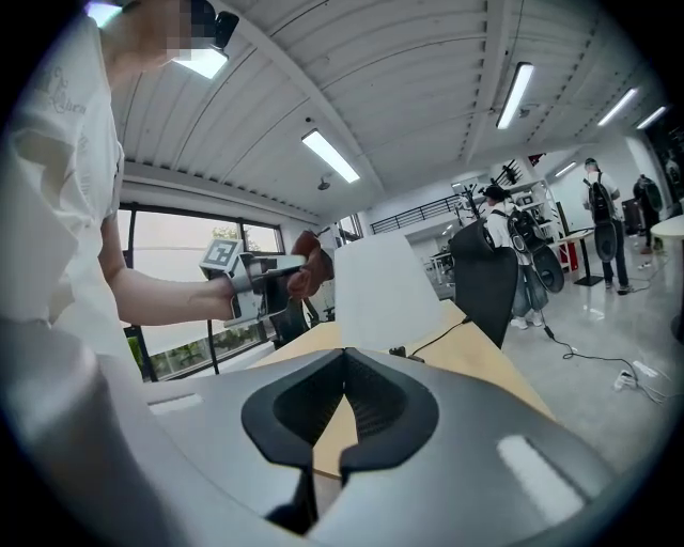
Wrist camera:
Where in the image can you see a lamp? -> <384, 295>
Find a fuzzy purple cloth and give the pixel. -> not in the image
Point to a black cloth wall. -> no black cloth wall visible
